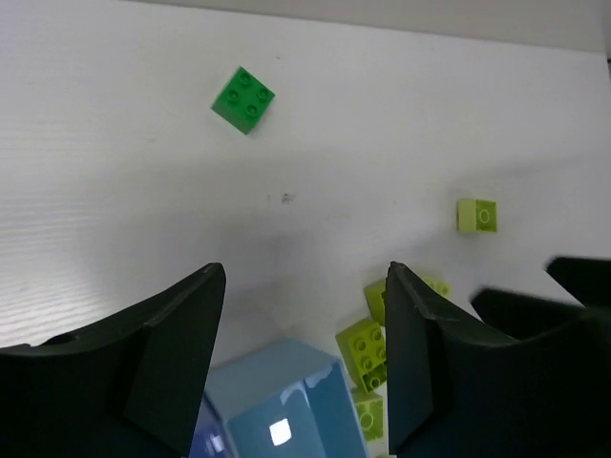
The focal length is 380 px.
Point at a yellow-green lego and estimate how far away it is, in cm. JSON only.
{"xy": [361, 343], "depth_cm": 29.0}
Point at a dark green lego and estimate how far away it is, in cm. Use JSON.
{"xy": [244, 99], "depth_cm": 26.3}
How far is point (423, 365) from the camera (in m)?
0.085
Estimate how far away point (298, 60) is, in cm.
30.6
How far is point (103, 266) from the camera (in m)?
0.234
